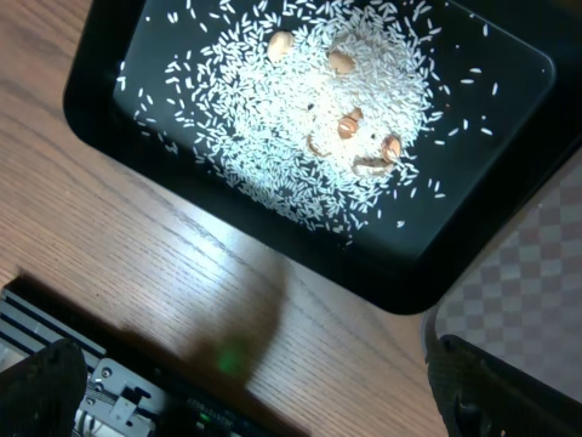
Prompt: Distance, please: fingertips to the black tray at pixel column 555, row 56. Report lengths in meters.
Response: 0.25 meters.

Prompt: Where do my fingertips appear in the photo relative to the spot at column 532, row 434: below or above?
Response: Above.

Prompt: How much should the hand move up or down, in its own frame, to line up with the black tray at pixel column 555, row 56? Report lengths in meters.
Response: Up by 0.06 meters.

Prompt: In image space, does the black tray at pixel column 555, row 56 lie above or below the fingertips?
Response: Above.

